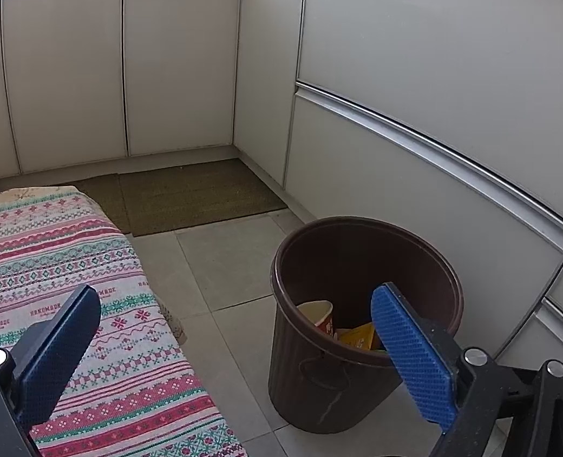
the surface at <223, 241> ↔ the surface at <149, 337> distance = 58.2 centimeters.
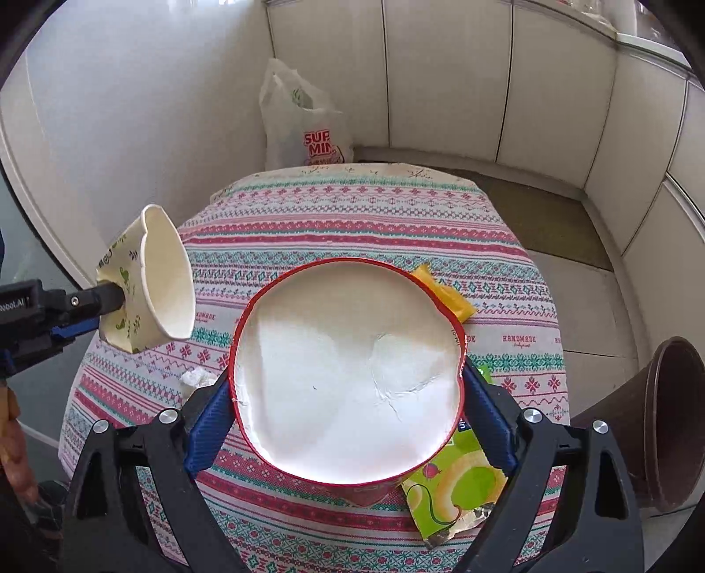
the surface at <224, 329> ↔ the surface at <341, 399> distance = 23.7 centimeters.
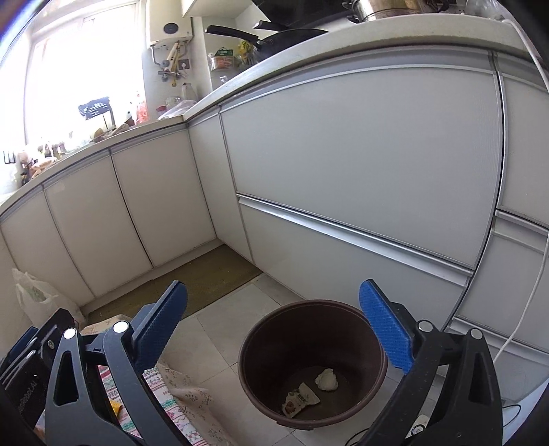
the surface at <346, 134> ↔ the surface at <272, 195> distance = 29.5 centimeters.
